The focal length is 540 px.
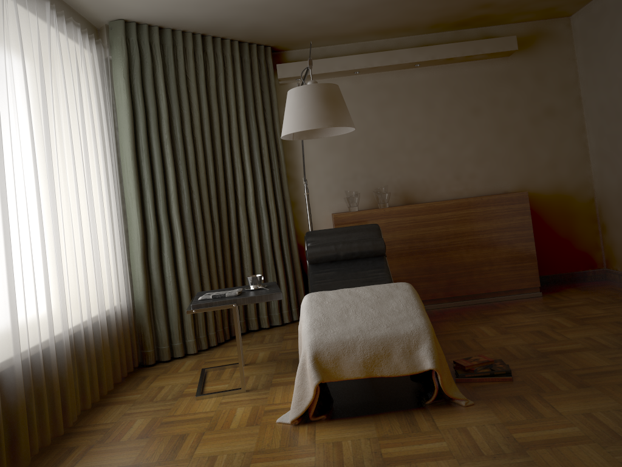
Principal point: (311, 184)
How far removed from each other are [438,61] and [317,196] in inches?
65.6

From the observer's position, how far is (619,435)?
2008mm

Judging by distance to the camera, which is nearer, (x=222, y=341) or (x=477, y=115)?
(x=222, y=341)

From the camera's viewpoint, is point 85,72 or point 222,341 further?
point 222,341

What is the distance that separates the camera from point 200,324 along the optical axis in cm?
402

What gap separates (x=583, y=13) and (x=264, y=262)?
362 cm

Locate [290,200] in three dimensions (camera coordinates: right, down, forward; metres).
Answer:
(-0.18, 0.14, 4.81)

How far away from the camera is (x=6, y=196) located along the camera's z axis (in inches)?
92.9

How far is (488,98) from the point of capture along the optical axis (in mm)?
5046

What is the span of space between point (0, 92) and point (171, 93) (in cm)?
171

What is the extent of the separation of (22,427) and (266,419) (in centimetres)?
105

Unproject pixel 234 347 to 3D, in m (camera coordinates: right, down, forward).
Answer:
(-0.57, 1.22, 4.04)

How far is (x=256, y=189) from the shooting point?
182 inches

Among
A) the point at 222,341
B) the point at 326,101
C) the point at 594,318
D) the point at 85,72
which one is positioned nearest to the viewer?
the point at 326,101

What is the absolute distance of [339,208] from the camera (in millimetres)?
5027

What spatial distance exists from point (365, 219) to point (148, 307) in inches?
74.3

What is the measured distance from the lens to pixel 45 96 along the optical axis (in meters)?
2.84

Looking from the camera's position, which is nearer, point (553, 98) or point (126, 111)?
point (126, 111)

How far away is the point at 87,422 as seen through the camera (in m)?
2.82

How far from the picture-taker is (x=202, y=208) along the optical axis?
4204 mm

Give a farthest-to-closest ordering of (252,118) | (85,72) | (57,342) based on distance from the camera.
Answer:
1. (252,118)
2. (85,72)
3. (57,342)

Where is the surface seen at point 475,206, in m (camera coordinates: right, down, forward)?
(1.40, 0.18, 4.57)

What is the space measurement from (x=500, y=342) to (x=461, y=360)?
650 mm
